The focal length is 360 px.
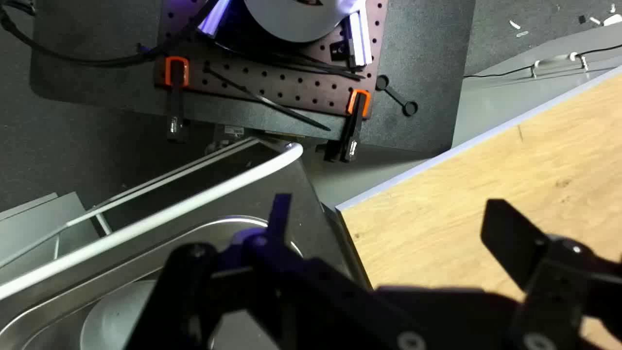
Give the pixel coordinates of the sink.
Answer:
[170, 249]

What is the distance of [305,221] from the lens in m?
0.47

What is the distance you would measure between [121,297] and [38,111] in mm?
993

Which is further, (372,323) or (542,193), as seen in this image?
(542,193)

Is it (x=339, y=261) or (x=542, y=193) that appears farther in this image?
(x=542, y=193)

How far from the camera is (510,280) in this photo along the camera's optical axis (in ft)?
1.83

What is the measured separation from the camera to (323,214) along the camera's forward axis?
47.4 centimetres

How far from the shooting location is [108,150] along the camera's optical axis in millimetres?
1229

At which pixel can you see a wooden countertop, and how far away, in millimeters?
(437, 238), 519 millimeters

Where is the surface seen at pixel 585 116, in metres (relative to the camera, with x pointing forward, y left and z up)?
(0.564, -0.429, 0.094)

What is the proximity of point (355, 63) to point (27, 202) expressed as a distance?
1.25 m

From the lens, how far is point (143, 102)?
479mm

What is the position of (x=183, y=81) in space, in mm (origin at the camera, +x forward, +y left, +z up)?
(474, 172, 126)

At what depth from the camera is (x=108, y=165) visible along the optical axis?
4.048ft

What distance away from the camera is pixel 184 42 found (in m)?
0.47

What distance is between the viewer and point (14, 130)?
3.796 feet

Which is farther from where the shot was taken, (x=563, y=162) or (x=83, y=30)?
(x=563, y=162)

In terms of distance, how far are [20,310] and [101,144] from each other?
0.95 m

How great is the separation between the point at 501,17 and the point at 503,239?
1627mm
